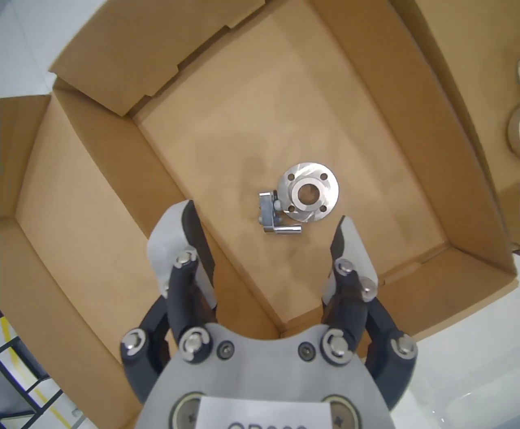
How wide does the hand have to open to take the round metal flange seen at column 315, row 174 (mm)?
54 millimeters
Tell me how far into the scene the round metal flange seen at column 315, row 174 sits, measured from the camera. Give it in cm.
17.2 centimeters
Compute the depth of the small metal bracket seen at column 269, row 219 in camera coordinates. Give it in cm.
18.1 centimeters
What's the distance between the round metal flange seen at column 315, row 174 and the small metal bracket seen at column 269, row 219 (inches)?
2.2 inches
